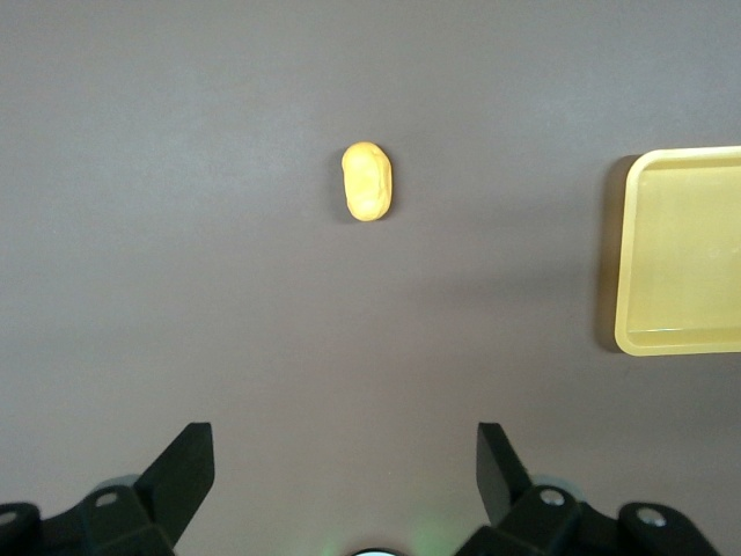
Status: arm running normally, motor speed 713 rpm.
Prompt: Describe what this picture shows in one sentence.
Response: A small, smooth yellow lump lies on a plain grey surface, with part of a yellow tray at the right and two black gripper fingers at the bottom.

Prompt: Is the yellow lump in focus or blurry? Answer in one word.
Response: Focused

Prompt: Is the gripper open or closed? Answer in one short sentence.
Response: The gripper is open.

Prompt: What width must the gripper clear to close on the potato at (368, 183)? Roughly is fine.
Response: 55 mm.

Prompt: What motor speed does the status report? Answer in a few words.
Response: 713 rpm

